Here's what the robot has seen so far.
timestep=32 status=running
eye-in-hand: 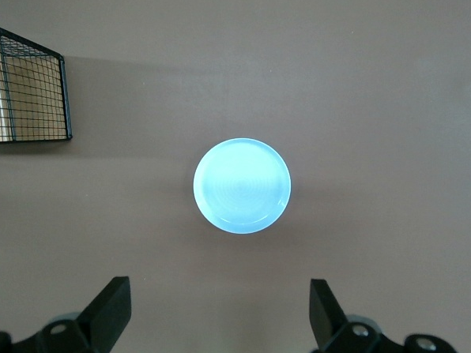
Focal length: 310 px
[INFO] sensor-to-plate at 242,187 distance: 60.0 centimeters.
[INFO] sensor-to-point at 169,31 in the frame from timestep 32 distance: 55.9 centimeters.
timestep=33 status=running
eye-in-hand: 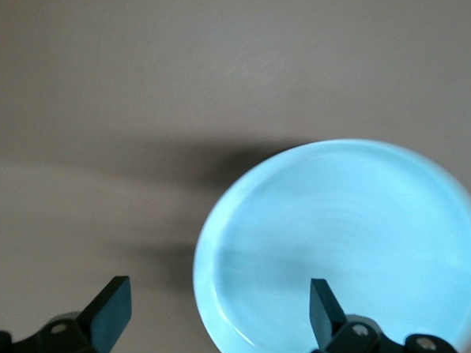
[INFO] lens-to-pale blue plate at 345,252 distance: 20.5 centimeters.
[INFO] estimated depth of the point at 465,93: 17.9 centimeters.
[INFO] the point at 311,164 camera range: 19.4 centimeters.
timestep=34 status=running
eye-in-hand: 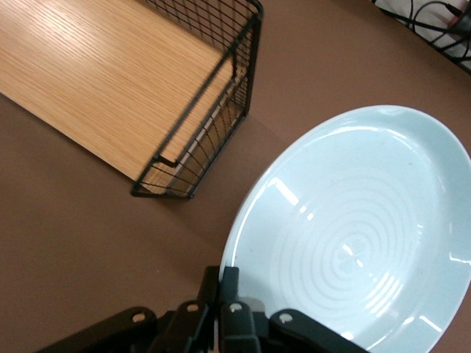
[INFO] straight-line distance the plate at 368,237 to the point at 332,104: 30.7 centimeters.
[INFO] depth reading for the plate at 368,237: 19.3 centimeters.
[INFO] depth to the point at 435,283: 21.0 centimeters.
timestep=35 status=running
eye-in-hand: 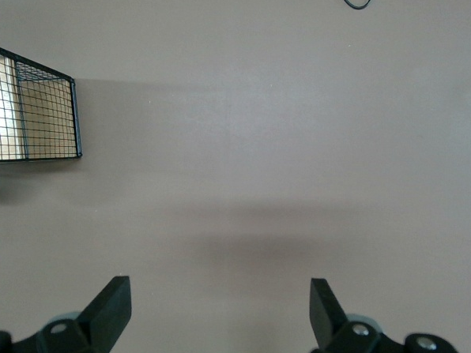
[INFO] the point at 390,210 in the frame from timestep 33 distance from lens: 19.6 centimeters.
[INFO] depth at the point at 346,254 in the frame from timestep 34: 19.1 centimeters.
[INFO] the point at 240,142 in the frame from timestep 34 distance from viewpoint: 45.2 centimeters.
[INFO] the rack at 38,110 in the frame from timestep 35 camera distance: 59.0 centimeters.
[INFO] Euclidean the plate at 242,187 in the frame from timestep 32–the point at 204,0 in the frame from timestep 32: 34.9 centimeters.
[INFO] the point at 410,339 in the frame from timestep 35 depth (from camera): 9.8 centimeters.
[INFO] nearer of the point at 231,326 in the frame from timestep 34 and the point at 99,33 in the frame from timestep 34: The point at 231,326 in the frame from timestep 34.
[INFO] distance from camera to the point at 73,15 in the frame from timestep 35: 59.1 centimeters.
